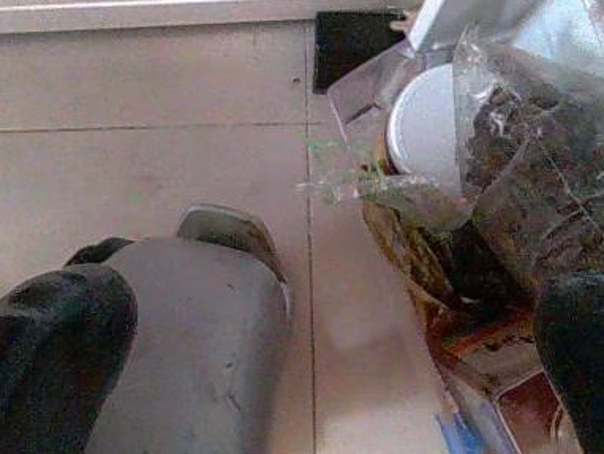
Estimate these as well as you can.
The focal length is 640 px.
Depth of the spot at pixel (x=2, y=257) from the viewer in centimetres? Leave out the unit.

57.8

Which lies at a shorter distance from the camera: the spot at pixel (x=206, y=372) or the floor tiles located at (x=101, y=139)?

spot at pixel (x=206, y=372)

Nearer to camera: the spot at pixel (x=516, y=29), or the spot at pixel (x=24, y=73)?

spot at pixel (x=516, y=29)

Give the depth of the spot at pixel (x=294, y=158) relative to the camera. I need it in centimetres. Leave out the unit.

57.8

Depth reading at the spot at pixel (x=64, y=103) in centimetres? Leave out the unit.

57.8

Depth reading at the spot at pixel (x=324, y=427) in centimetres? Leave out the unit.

57.8

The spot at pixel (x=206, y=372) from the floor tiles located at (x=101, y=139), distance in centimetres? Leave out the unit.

48.2

